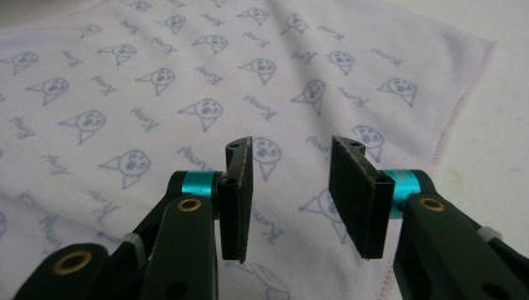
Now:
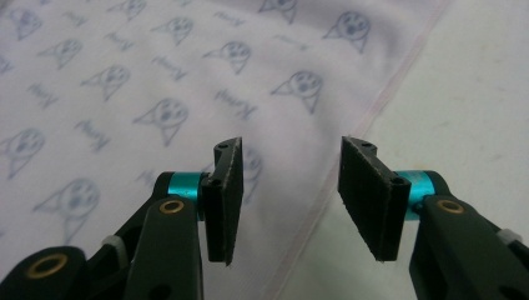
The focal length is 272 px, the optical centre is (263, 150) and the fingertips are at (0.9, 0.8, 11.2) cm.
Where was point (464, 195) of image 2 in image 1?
[488, 196]
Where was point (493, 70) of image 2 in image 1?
[512, 103]
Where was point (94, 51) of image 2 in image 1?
[146, 56]
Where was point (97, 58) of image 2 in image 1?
[149, 61]
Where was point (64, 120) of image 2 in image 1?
[121, 105]
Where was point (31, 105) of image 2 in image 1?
[94, 91]
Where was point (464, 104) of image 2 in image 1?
[488, 127]
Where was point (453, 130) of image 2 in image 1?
[479, 146]
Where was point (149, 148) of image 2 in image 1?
[190, 132]
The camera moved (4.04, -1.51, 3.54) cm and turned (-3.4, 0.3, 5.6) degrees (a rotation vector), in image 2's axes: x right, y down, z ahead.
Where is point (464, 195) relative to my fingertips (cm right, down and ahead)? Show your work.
In image 1: (488, 196)
Lens distortion: small
Corrected for the turn = (488, 196) rotated by (3.4, -0.3, -5.6) degrees = (487, 158)
Shift in y = 158 - 195 = -37 px
Pixels from centre = 158 - 150 = 8 px
Depth = (focal length * move down - pixels from centre * move ahead) / shift = (272 * (-1.51) - 8 * 3.54) / (-37) = (-410.72 - 28.32) / (-37) = -439.04 / (-37) = 11.9 cm
Right of the camera = (x - centre x) * depth / focal length = (464 - 263) * 11.9 / 272 = 8.8 cm
Down from the camera = (y - centre y) * depth / focal length = (195 - 150) * 11.9 / 272 = 2.0 cm
Offset = (right, down, depth) - fingertips = (8.8, 2.0, 11.9) - (0.9, 0.8, 11.2) = (7.9, 1.2, 0.7) cm
Between the fingers? no
